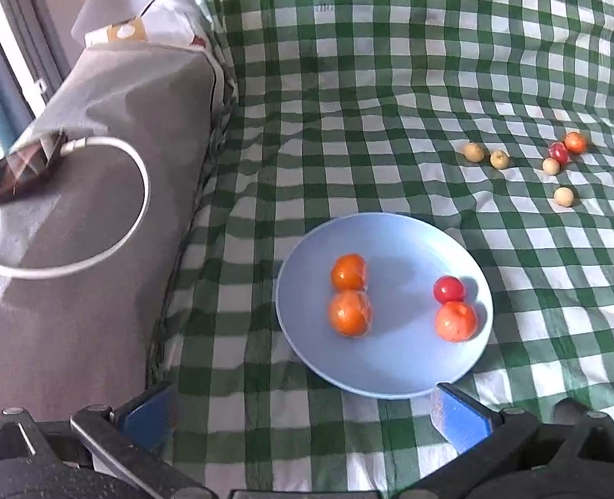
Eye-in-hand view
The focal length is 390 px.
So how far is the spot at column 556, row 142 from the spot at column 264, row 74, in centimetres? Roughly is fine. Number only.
46
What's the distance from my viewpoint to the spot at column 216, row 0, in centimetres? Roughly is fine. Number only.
48
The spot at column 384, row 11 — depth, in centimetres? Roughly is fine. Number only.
51
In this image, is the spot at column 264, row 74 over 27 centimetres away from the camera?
yes
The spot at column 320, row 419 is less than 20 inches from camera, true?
yes
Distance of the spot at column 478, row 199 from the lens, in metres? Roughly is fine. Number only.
0.42
